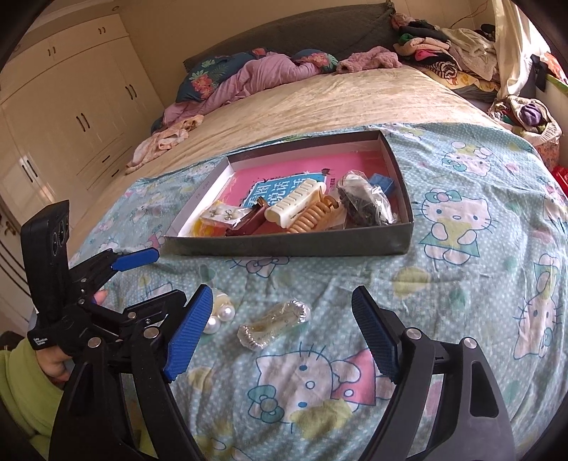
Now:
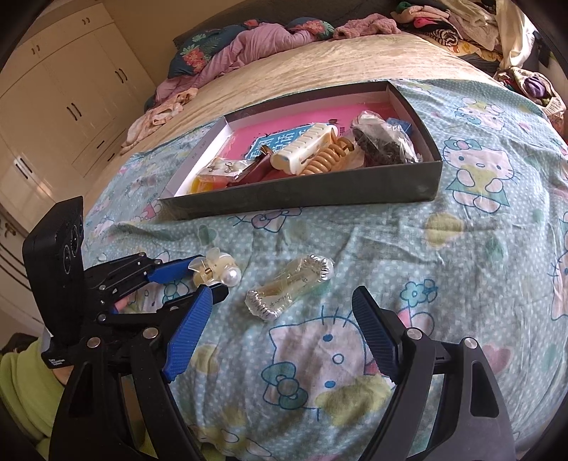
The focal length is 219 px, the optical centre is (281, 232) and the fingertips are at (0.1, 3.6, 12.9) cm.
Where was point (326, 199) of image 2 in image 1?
[310, 251]
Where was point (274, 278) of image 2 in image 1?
[262, 317]
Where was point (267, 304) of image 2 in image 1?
[255, 338]
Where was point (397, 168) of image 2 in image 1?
[371, 230]
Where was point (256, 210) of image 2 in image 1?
[251, 256]
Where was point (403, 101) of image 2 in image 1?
[390, 154]
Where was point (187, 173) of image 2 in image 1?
[190, 212]
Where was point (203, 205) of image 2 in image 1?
[204, 246]
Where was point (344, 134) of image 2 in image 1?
[332, 188]
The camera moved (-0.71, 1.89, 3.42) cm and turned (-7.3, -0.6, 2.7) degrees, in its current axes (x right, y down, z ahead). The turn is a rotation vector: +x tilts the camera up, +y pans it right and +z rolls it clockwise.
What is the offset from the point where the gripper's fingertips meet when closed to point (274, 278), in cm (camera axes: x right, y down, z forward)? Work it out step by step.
In image 1: (262, 317)
Lens distortion: small
Without the rotation = (262, 317) rotated by (7.3, 0.6, -2.7) degrees = (268, 287)
Disparity in y = 287 - 278 = 9 px, too small to triangulate
Depth ≈ 17.5 cm
Right of the camera = (x - centre x) · depth / focal length = (274 - 281) · 17.5 / 219 = -0.6 cm
Down from the camera = (y - centre y) · depth / focal length = (278 - 232) · 17.5 / 219 = 3.7 cm
Offset = (right, down, depth) - fingertips = (-0.6, 3.7, 17.5) - (0.1, 3.6, 12.9) = (-0.7, 0.1, 4.6) cm
Would the fingertips close on that exact spot? no
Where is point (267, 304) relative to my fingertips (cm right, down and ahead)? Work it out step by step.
In image 1: (255, 338)
Lens distortion: small
Without the rotation = (255, 338) rotated by (7.3, 0.6, -2.7) degrees = (263, 306)
Disparity in x = 263 - 267 = -4 px, too small to triangulate
Depth ≈ 14.6 cm
Right of the camera ≈ -1.0 cm
Down from the camera ≈ 5.0 cm
Offset = (right, down, depth) - fingertips = (-1.0, 5.0, 14.6) - (0.1, 3.6, 12.9) = (-1.1, 1.4, 1.7) cm
Would the fingertips close on that exact spot? maybe
